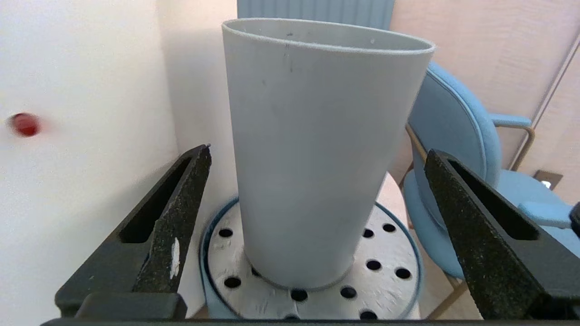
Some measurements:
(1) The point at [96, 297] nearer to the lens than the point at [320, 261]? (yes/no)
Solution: yes
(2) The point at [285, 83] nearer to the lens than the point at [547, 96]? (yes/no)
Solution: yes
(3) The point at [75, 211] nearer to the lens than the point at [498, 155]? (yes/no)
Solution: yes
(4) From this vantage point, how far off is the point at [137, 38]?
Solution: 10.9 centimeters
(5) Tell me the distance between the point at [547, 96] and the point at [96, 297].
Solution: 143.7 centimeters
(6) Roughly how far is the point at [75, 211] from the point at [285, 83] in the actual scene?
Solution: 9.8 centimeters
